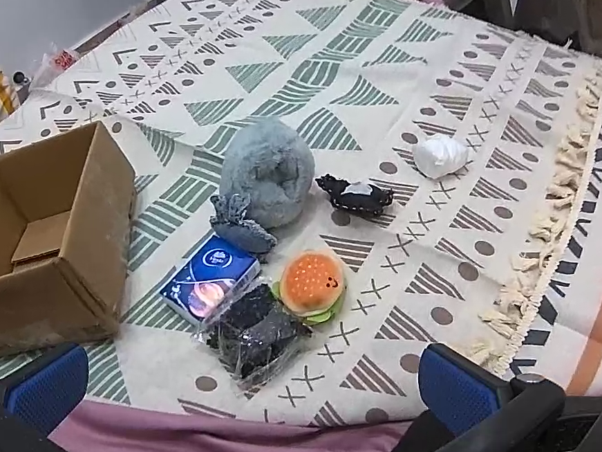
- the blue tissue pack at (x=219, y=268) tip-to-tip length (millimetres): 72
- the fluffy grey-blue plush at (x=269, y=163) width (real) (millimetres): 76
- foreground pick, the fluffy grey-blue plush at (x=269, y=163) vs the cardboard box at (x=27, y=222): fluffy grey-blue plush
